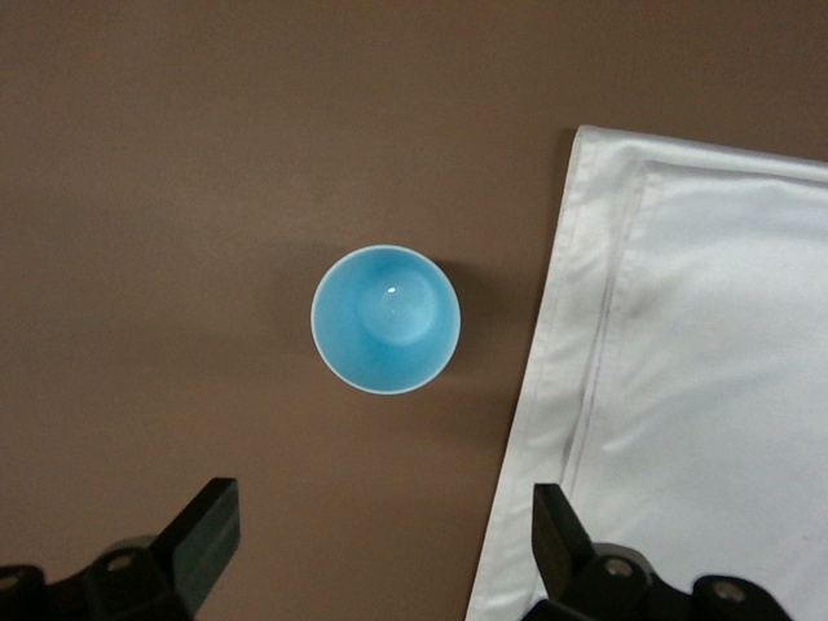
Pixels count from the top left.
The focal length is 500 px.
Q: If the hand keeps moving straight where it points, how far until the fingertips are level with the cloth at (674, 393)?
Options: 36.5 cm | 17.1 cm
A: 17.1 cm
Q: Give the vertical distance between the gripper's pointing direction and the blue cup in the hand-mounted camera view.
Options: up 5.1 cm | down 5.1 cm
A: up 5.1 cm
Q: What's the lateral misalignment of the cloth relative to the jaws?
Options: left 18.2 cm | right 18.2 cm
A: right 18.2 cm
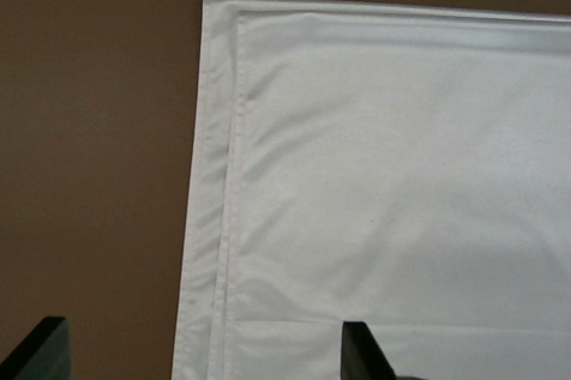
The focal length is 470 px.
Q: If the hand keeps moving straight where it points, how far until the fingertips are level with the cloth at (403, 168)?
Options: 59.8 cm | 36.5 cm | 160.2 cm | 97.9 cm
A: 36.5 cm
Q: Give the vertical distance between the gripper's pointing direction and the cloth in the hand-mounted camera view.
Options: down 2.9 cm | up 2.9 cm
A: up 2.9 cm
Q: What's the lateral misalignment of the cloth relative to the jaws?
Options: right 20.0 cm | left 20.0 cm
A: right 20.0 cm
